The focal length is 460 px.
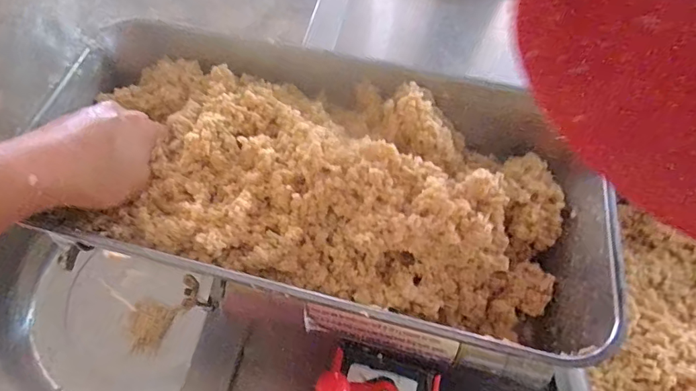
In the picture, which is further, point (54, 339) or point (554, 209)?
point (54, 339)

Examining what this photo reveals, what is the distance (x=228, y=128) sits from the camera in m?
0.330

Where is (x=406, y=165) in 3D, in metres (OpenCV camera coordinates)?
(0.037, -0.020, 0.319)

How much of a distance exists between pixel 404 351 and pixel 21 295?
0.755m

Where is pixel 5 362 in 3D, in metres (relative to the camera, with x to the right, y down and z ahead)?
(-0.563, 0.275, 0.689)

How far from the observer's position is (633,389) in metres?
0.411

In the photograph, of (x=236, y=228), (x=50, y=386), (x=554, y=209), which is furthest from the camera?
(x=50, y=386)

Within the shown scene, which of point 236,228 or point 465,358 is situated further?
point 465,358

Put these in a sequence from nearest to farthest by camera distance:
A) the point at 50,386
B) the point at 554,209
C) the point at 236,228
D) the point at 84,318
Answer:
the point at 236,228 < the point at 554,209 < the point at 50,386 < the point at 84,318

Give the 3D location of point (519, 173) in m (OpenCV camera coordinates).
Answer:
(0.122, -0.016, 0.354)

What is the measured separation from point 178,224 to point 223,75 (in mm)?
133

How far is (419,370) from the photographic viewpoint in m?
0.352

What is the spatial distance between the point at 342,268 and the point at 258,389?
28.4 cm

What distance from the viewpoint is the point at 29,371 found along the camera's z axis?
28.08 inches

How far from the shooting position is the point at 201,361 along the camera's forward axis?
483 millimetres

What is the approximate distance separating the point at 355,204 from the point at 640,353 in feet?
0.984

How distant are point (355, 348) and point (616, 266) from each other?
18.1 cm

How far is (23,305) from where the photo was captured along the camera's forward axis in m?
0.766

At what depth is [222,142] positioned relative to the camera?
0.324 metres

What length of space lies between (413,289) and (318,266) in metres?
0.062

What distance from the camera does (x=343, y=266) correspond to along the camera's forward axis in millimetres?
298

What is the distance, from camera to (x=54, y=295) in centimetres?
81.8

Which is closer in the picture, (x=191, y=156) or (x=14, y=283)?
(x=191, y=156)
